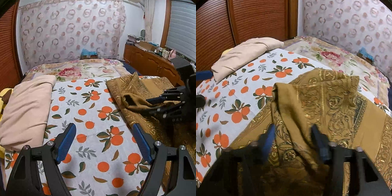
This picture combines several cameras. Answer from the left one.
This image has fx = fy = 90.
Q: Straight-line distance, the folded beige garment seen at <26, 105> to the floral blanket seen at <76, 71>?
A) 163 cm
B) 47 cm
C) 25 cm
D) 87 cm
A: D
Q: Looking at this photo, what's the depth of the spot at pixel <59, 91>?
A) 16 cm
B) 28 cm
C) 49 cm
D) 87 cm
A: B
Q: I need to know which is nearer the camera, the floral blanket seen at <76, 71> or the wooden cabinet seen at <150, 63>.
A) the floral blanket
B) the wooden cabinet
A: A
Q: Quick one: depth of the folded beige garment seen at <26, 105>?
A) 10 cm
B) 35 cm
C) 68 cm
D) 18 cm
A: D
